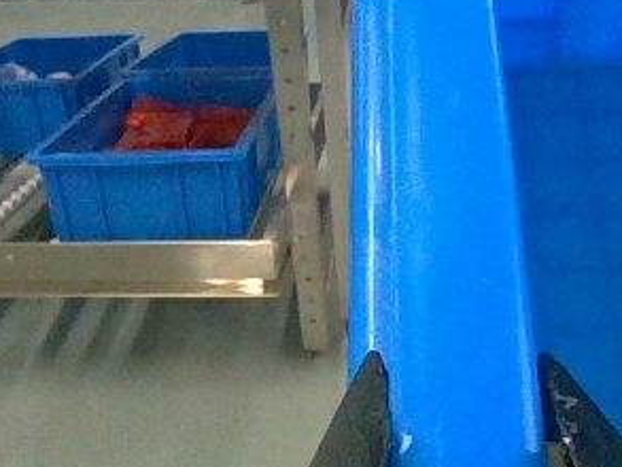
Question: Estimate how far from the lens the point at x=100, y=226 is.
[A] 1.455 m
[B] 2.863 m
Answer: A

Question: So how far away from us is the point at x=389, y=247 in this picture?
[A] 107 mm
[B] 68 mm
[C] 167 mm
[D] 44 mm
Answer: A

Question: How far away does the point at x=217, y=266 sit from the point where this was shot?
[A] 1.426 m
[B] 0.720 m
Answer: A

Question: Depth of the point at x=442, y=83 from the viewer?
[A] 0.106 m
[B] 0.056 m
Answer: A

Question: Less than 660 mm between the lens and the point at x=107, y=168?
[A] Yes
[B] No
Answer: B

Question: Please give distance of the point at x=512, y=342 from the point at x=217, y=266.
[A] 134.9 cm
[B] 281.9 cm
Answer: A

